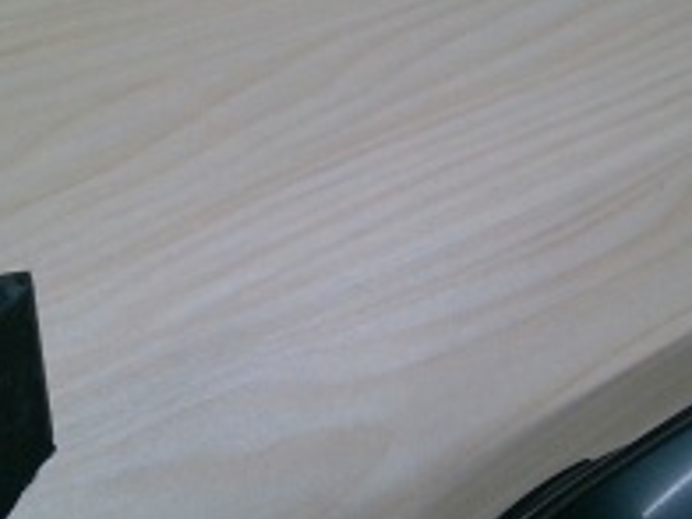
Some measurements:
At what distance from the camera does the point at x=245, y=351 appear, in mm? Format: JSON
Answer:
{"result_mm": 203}
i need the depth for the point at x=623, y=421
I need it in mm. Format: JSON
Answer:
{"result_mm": 204}
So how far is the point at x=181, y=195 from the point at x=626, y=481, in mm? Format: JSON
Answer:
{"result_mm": 144}
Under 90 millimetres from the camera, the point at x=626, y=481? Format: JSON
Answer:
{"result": false}
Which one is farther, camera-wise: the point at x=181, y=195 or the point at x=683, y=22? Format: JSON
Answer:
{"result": "point at x=683, y=22"}
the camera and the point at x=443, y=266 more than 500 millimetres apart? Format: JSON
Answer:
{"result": false}
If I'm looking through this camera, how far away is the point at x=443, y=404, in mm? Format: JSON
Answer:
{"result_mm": 201}
